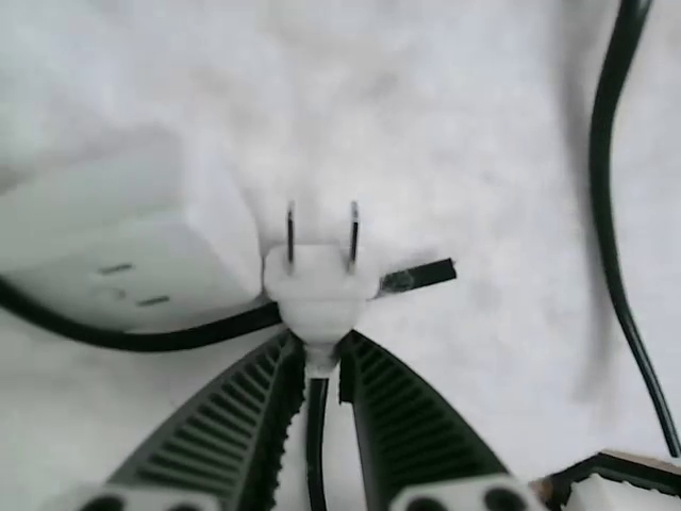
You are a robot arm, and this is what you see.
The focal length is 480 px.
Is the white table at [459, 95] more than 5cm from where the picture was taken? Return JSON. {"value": true}
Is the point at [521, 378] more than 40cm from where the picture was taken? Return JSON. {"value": false}
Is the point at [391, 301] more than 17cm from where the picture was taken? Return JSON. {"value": false}
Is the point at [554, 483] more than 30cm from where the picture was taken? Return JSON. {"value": false}
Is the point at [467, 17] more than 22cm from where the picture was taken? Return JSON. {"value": false}
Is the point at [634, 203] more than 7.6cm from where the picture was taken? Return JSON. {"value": true}
